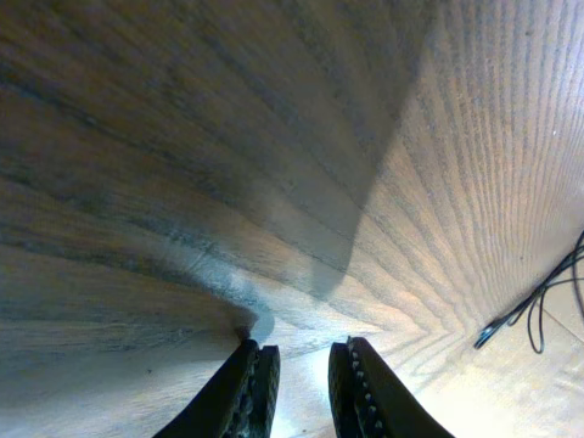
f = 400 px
pixel (67, 29)-to-pixel (291, 282) depth gap: 5.3 cm
pixel (63, 414)-to-pixel (203, 377) depth gap: 2.5 cm
pixel (376, 141) camera depth: 6.8 cm
pixel (369, 393) z-depth: 6.9 cm
depth to pixel (155, 305): 6.3 cm
